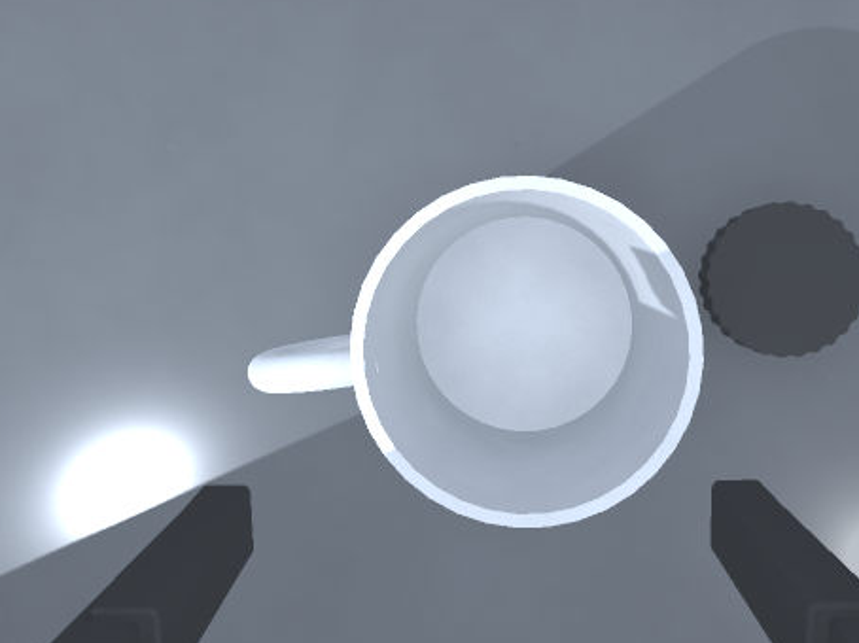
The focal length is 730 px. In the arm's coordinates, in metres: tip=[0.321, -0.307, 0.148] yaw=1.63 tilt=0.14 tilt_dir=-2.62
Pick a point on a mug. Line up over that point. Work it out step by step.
Mug: at (515, 352)
Spot straight below the gripper: (501, 390)
Gap right in the picture ≈ 0.005 m
Gap up in the picture ≈ 0.013 m
Picture right, in the arm's axes = (cos(yaw), sin(yaw)) = (cos(1.63), sin(1.63)) = (-0.059, 0.998)
Picture up, in the arm's axes = (-sin(yaw), cos(yaw)) = (-0.998, -0.059)
Move = gap right × picture right + gap up × picture up = 0.005 × (-0.059, 0.998) + 0.013 × (-0.998, -0.059) = (-0.013, 0.004) m
Goal = tip + move = (0.321, -0.307) + (-0.013, 0.004) = (0.308, -0.303) m
Length of the move = √((-0.013)² + 0.004²) = 0.014 m
Lined up before moving (within 0.02 m)? 0.014 < 0.02, so yes
